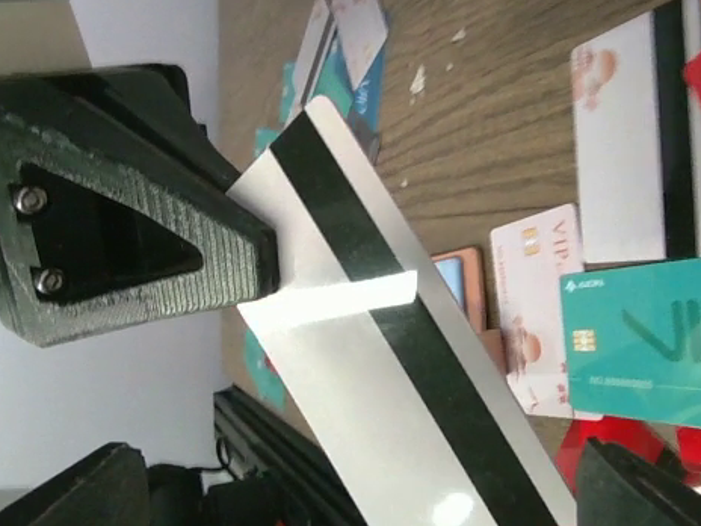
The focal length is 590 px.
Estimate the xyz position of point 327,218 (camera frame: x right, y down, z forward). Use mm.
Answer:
(-4, -8, 112)

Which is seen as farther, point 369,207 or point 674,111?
point 674,111

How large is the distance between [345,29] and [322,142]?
1.145 feet

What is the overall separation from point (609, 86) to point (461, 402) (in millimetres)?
163

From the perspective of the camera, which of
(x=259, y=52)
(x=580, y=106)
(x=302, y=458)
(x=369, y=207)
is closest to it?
(x=369, y=207)

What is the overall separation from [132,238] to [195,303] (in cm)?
4.4

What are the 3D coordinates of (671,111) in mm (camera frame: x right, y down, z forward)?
(107, -51, 194)

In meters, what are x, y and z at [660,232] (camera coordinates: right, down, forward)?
(0.105, -0.010, 0.198)

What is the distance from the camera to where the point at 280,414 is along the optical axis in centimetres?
57.5

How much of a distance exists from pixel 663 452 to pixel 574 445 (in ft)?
0.136

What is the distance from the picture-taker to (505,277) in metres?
0.273

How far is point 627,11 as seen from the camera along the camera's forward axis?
0.211 metres

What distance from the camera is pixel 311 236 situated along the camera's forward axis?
11.5 centimetres

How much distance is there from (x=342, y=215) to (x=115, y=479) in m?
0.057

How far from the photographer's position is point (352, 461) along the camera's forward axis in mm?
128

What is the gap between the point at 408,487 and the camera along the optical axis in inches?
4.75

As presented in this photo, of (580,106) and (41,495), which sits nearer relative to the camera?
(41,495)

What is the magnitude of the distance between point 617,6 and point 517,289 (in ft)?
0.393

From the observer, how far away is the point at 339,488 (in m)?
0.453

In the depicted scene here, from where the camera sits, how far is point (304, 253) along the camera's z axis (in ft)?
0.387

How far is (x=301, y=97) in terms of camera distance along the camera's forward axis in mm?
506

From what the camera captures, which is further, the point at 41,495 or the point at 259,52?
the point at 259,52

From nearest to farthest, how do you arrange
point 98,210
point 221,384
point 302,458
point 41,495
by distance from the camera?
point 41,495 < point 98,210 < point 302,458 < point 221,384
